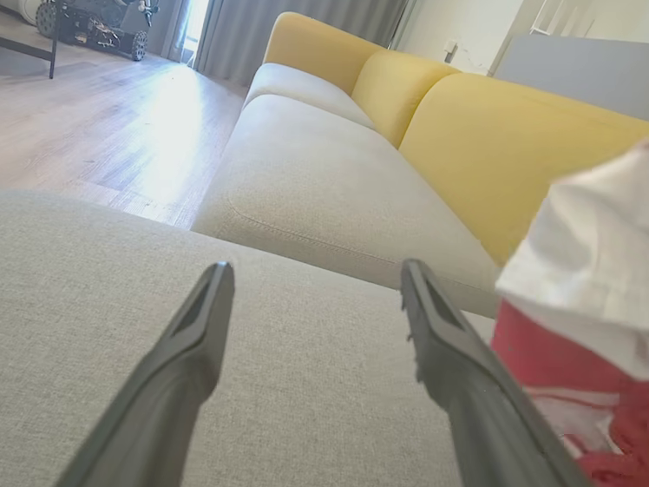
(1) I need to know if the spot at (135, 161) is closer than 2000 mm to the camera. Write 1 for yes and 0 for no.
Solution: 1
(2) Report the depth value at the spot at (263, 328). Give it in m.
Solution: Somewhere near 0.34 m.
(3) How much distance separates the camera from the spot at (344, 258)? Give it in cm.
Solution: Somewhere near 65 cm.
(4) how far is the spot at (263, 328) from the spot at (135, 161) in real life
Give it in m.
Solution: Approximately 1.32 m.
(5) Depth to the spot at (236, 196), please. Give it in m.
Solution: Close to 0.66 m.
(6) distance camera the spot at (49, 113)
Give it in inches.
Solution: I'd say 61 in.
